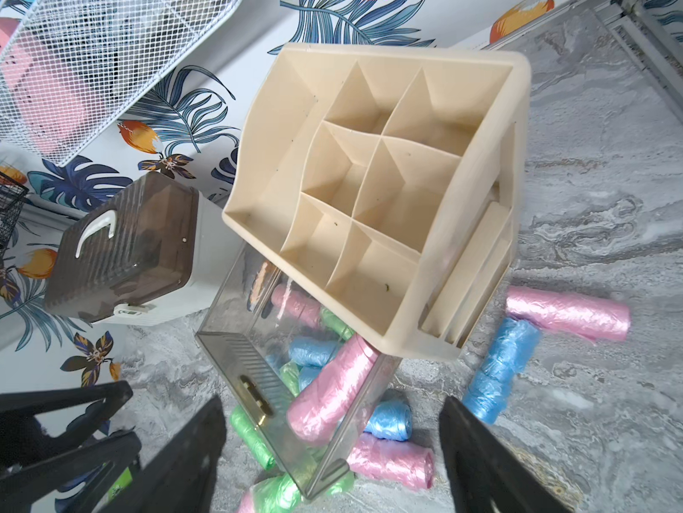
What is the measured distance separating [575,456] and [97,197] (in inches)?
39.27

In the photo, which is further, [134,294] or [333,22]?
[134,294]

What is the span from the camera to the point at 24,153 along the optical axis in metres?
0.568

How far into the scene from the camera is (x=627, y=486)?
0.280m

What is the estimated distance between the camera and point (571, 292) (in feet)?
1.053

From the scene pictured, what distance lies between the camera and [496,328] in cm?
36.4

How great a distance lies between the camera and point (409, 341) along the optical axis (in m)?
0.170

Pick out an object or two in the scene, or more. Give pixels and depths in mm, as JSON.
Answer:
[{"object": "drawer", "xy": [243, 360], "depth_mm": 304}]

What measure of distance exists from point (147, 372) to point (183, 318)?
0.490 ft

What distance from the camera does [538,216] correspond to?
0.380 meters

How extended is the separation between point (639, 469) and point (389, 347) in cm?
31.1

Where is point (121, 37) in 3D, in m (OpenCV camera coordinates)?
(-0.236, -0.218, 0.297)

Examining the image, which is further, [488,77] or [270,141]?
[270,141]

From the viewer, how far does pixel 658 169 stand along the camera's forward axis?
1.108 ft

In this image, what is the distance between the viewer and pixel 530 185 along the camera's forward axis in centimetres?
39.5

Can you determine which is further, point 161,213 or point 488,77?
point 161,213

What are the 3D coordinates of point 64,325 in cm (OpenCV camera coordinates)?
(-68.2, 15.9, 69.2)

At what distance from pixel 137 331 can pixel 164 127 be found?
483 millimetres
